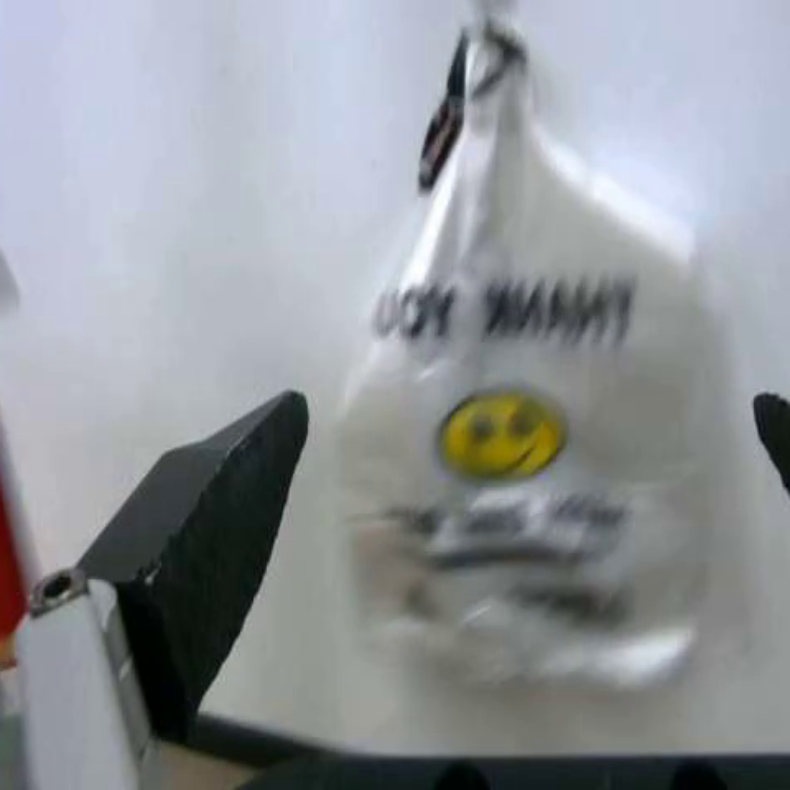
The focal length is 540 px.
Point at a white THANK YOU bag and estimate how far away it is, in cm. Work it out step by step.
Location: (511, 445)
Opposite edges: (366, 353), (698, 353)
Size in pixels = 698 − 366 = 332 px
Physical size ≈ 28.1 cm
Depth = focal length × physical size ÷ size in pixels = 540 × 28.1 ÷ 332 = 45.7 cm
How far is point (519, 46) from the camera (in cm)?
42.7
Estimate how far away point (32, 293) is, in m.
0.688
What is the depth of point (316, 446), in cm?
57.5
